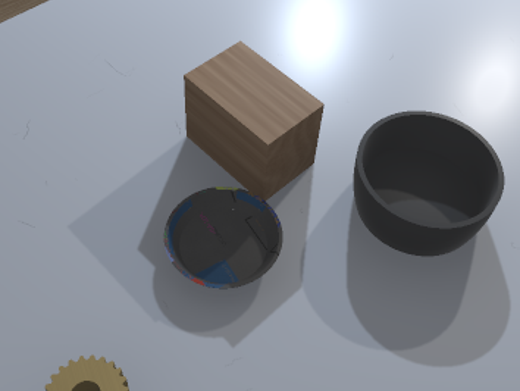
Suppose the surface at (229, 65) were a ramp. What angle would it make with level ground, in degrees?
0 degrees.
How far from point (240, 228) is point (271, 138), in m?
0.059 m.
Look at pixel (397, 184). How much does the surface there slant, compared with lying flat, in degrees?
0 degrees.
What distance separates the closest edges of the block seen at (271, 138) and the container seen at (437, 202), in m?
0.025 m.
